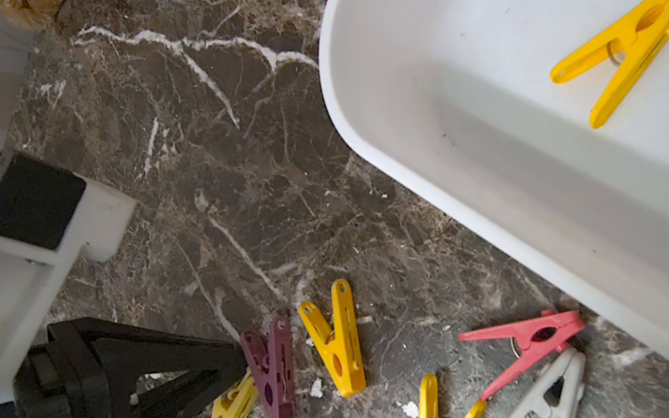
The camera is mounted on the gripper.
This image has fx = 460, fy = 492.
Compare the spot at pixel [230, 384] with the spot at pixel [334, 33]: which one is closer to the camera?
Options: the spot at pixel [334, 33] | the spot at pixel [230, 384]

the spot at pixel [334, 33]

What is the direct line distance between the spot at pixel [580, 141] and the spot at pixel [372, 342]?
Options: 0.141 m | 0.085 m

0.141 m

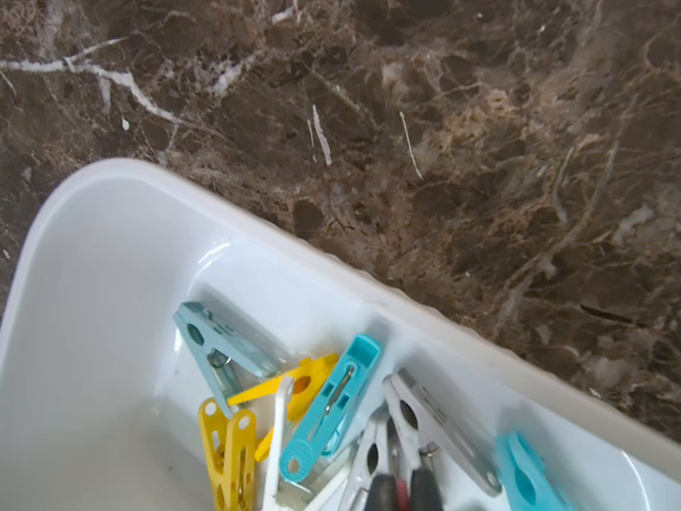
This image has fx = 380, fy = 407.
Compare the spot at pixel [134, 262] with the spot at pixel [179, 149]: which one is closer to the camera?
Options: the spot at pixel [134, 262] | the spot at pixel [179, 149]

the spot at pixel [134, 262]

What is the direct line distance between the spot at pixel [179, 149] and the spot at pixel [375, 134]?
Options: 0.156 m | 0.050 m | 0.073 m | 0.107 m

0.107 m

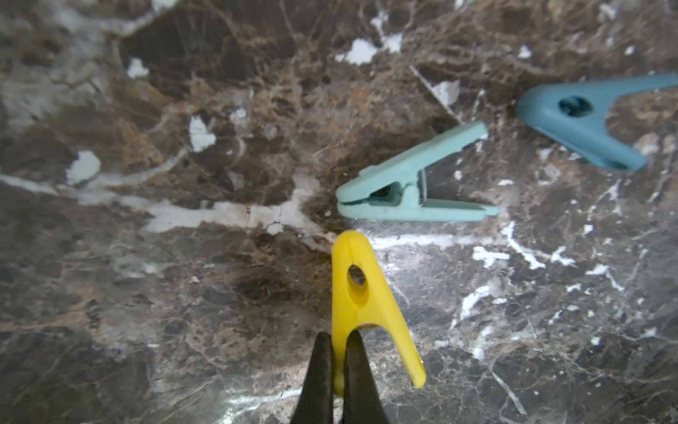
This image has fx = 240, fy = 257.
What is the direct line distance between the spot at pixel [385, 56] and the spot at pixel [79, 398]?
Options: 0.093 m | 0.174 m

0.174 m

